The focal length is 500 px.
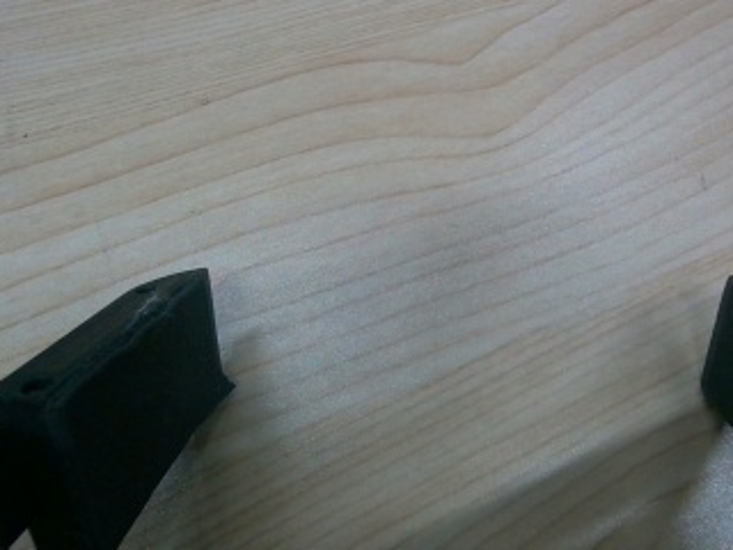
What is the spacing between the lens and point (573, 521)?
0.272 ft

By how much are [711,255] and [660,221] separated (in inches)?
0.50

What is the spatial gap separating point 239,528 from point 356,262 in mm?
54

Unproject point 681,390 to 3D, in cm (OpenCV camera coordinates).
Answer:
(6.1, 2.2, 9.0)

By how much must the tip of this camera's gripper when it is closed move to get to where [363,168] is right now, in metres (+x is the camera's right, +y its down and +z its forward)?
(-0.021, -0.033, 0.005)

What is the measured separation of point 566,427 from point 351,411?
0.040 metres

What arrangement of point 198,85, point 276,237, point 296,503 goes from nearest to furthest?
point 296,503, point 276,237, point 198,85

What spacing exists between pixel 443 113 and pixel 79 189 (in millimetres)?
87

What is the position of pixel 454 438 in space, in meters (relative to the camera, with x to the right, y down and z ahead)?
(0.016, 0.030, 0.091)

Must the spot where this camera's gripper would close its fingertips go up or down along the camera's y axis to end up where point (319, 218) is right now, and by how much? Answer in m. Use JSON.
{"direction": "up", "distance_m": 0.020}

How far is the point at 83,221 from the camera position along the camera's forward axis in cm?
11.7

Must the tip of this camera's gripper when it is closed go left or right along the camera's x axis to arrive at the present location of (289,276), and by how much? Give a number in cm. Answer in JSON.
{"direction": "left", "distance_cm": 3.7}

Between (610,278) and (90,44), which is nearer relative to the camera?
(610,278)

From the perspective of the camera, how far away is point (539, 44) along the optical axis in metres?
0.130

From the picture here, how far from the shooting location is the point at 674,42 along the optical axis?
12.7 cm

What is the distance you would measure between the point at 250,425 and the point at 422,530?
3.7cm

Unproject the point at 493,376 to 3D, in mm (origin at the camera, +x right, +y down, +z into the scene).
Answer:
(25, 20, 94)

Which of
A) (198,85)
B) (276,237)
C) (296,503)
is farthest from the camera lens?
(198,85)

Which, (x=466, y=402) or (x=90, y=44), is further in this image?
(x=90, y=44)

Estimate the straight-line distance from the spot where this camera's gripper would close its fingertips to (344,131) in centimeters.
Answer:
5.1

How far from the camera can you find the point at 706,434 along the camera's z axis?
3.40 inches

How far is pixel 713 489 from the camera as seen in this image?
0.271 ft

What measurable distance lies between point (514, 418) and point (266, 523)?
1.88 inches

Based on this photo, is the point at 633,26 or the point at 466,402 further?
the point at 633,26

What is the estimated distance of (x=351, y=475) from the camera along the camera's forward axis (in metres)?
0.090

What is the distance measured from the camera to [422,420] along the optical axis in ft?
0.303

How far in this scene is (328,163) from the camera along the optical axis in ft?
0.389
